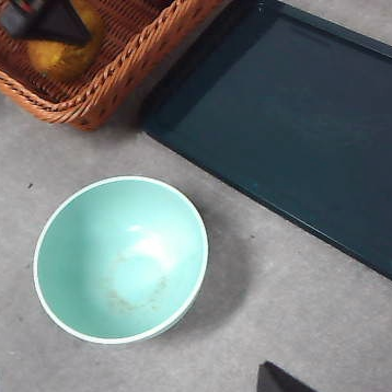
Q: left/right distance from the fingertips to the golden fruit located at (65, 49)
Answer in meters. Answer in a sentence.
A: The lateral offset of the golden fruit located at (65, 49) from the gripper fingertips is 0.05 meters to the left.
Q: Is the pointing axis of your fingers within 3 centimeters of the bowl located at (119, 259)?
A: No.
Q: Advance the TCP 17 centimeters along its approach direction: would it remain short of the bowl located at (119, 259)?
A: Yes.
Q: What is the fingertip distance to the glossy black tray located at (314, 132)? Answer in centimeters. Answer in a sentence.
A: From the fingertips, the distance to the glossy black tray located at (314, 132) comes to 32 centimeters.
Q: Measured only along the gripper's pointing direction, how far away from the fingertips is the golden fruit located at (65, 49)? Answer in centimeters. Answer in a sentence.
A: The along-axis distance from the fingertips to the golden fruit located at (65, 49) works out to 35 centimeters.
